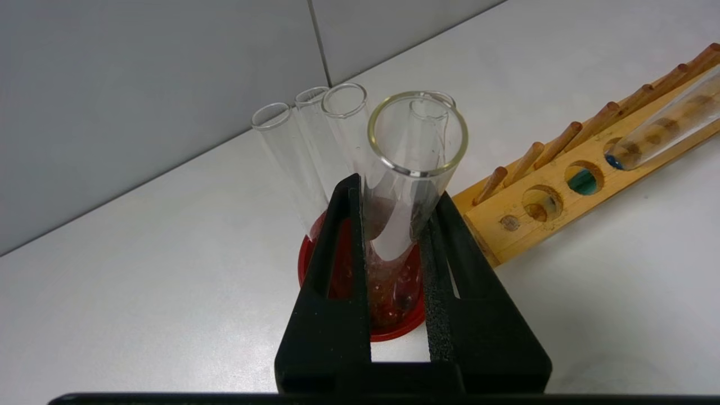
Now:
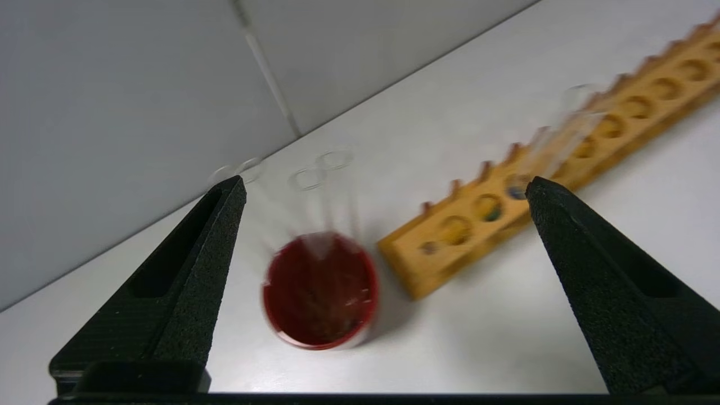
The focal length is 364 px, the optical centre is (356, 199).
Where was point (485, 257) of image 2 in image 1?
[548, 238]
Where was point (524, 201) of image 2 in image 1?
[631, 172]
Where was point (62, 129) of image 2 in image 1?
[48, 44]
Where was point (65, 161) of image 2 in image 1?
[53, 90]
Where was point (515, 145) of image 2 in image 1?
[609, 105]
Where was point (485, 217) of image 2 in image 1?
[575, 189]
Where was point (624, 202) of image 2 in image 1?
[714, 184]
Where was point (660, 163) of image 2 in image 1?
out of view
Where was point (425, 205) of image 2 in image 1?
[500, 170]
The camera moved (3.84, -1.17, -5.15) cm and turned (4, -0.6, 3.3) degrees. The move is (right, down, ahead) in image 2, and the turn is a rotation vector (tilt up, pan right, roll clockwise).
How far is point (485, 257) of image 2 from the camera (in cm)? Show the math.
Same point in image 1: (548, 238)
Lens distortion: small
With the camera's turn undone = (548, 238) rotated by (-4, 0.6, -3.3) degrees = (557, 253)
Shift in x = 557 - 485 = 72 px
Pixels from centre = 557 - 356 = 201 px
Depth = (focal length * move right - pixels from centre * move ahead) / shift = (364 * 3.84 - 201 * (-5.15)) / 72 = (1397.76 - (-1035.15)) / 72 = 2432.91 / 72 = 33.8 cm
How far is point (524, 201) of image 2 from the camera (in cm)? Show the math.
Same point in image 1: (631, 172)
Lens distortion: small
With the camera's turn undone = (631, 172) rotated by (-4, 0.6, -3.3) degrees = (635, 181)
Shift in x = 635 - 524 = 111 px
Pixels from centre = 635 - 356 = 279 px
Depth = (focal length * move right - pixels from centre * move ahead) / shift = (364 * 3.84 - 279 * (-5.15)) / 111 = (1397.76 - (-1436.85)) / 111 = 2834.61 / 111 = 25.5 cm
